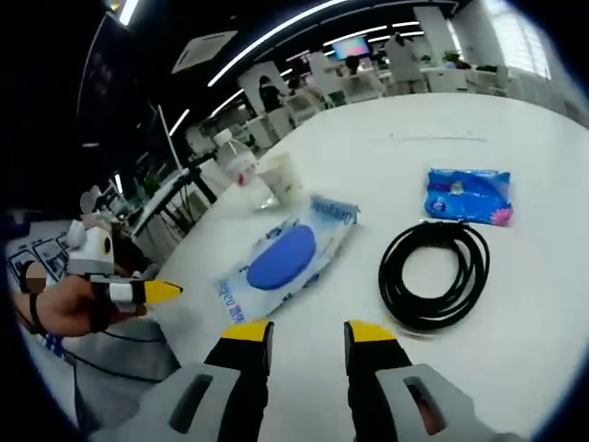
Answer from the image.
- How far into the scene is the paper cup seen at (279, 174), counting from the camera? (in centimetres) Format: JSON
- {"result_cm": 31}
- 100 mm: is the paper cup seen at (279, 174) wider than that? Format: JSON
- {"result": false}
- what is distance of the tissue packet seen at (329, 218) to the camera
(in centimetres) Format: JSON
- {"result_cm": 26}
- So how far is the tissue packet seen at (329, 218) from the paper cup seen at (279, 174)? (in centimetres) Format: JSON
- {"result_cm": 12}
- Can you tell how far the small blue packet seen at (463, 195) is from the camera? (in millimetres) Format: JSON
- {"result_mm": 186}
